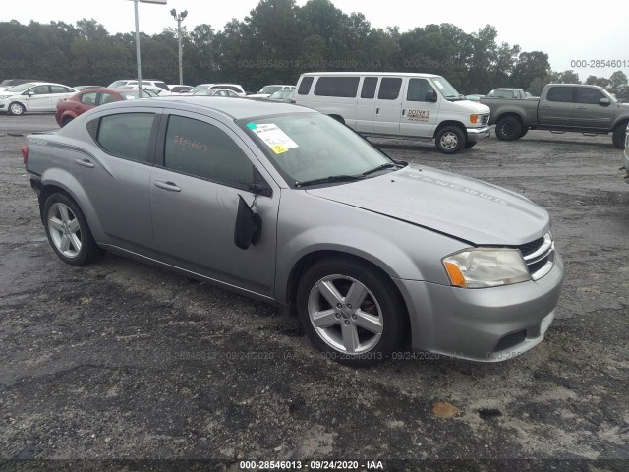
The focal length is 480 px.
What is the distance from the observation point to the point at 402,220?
276 cm

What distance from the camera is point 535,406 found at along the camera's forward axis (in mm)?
2689

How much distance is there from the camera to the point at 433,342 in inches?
106

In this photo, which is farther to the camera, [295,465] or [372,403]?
[372,403]

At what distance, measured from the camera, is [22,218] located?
241 inches

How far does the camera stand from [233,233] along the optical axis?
3.26m

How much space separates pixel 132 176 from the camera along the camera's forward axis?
3.77m

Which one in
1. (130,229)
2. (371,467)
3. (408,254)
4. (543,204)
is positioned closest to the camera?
(371,467)

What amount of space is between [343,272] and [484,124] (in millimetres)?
11241

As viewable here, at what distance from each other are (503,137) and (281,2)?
6511cm

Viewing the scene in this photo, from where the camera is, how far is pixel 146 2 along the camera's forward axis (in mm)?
15281

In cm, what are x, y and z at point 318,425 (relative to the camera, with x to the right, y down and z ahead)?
(2, 98, 252)

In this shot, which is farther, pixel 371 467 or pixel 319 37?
pixel 319 37

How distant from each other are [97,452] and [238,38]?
70.0 metres

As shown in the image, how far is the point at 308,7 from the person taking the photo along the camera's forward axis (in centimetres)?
7131

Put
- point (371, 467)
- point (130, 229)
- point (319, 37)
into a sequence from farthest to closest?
point (319, 37) → point (130, 229) → point (371, 467)

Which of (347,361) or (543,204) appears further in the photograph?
(543,204)

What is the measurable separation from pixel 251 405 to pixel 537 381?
5.63 ft

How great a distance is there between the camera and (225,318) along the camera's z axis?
363 cm

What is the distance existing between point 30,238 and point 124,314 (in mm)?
2460

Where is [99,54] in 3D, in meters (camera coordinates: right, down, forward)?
(-27.05, -22.84, 60.91)

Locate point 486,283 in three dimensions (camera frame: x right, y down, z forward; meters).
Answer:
(0.92, 0.26, 2.61)

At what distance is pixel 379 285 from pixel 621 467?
1409mm
